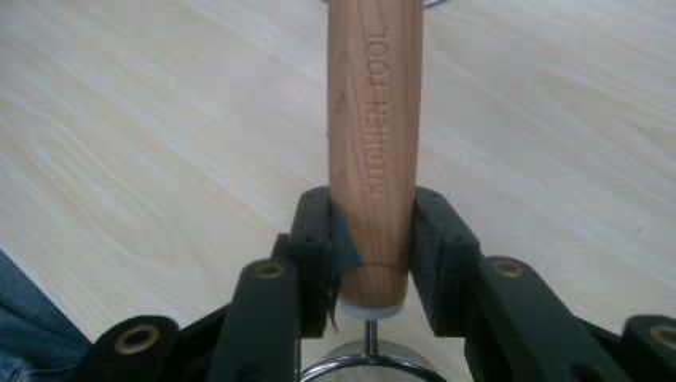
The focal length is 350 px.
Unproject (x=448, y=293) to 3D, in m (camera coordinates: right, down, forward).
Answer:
(0.025, 0.023, 0.077)

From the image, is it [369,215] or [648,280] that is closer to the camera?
[369,215]

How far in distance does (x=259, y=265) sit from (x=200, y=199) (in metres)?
0.137

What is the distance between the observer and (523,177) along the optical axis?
0.562 ft

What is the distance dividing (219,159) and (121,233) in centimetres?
7.0

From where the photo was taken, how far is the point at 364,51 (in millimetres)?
82

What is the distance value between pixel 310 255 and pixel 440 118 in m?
0.134

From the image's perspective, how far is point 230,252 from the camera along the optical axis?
0.186 m

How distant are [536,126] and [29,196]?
0.293m

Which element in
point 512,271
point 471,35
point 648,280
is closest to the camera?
point 512,271

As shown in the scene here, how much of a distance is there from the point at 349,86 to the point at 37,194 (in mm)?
226

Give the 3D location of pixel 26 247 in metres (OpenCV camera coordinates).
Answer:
(-0.184, 0.034, 0.204)

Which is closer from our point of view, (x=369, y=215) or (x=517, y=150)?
(x=369, y=215)

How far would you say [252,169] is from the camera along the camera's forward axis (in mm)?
193

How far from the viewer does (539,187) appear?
169mm

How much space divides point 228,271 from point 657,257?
8.10 inches

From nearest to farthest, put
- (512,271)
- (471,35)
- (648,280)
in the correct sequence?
(512,271) → (648,280) → (471,35)

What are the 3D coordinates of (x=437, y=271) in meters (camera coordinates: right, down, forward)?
(0.022, 0.018, 0.077)

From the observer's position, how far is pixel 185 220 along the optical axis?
193 millimetres

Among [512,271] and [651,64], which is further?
[651,64]

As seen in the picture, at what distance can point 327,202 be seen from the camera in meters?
0.096

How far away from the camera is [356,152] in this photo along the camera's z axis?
87 millimetres

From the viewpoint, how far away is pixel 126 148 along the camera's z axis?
207 mm
